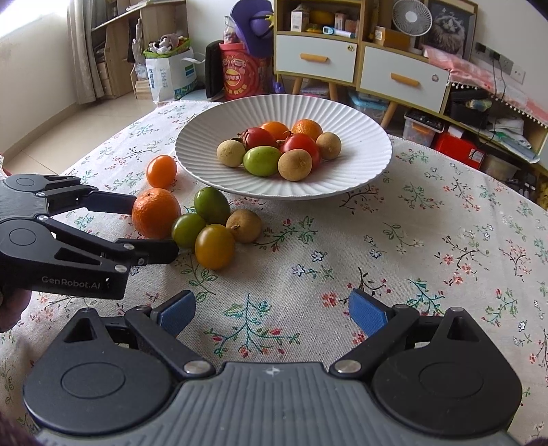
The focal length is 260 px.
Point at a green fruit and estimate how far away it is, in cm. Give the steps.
Pixel: (259, 160)
Edge pixels: (244, 157), (277, 163)
Size in pixels = sqrt((277 - 244)**2 + (163 - 157)**2) = 34 px
Physical size ~ 2.8 cm
Distance from the camera = focal length * physical size / size in pixels = 260 * 2.8 / 34 = 21.4 cm
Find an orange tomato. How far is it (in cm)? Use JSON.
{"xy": [162, 167], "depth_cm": 22.4}
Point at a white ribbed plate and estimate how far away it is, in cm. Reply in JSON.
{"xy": [366, 154], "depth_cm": 21.6}
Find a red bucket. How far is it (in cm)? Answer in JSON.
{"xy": [248, 74], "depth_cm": 110.9}
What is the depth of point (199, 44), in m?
1.269
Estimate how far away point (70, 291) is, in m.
0.092
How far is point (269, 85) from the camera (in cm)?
122.5
